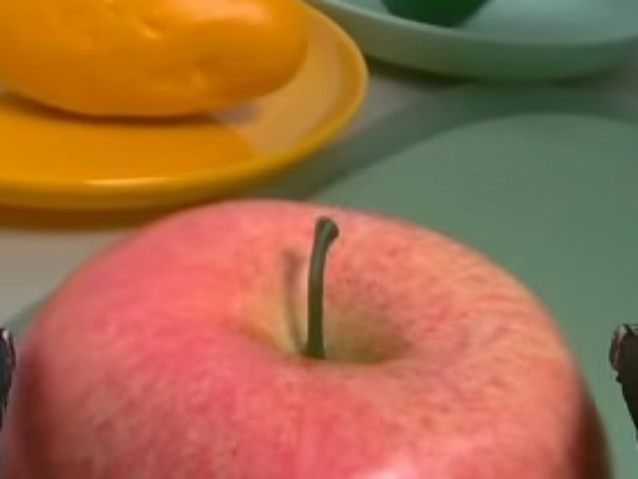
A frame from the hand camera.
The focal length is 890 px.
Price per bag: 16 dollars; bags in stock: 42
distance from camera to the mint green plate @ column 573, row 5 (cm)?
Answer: approximately 43.0 cm
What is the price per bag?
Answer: 16 dollars
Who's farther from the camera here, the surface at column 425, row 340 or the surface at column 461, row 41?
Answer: the surface at column 461, row 41
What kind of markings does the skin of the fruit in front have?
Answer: fine speckles and streaks
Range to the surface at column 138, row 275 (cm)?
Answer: approximately 10.5 cm
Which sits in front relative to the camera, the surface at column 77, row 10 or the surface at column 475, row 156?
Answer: the surface at column 77, row 10
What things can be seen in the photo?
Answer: an apple, plates, an orange-yellow object, part of a green object and gripper tips
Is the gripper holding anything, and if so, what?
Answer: nothing; its tips are apart on either side of an apple
